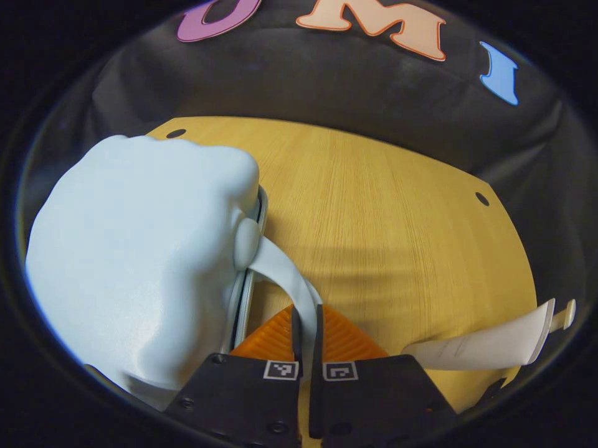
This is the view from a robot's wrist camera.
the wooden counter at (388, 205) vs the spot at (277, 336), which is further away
The wooden counter at (388, 205).
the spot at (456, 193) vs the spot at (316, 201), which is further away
The spot at (456, 193).
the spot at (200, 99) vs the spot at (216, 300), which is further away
The spot at (200, 99).
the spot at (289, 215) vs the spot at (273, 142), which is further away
The spot at (273, 142).
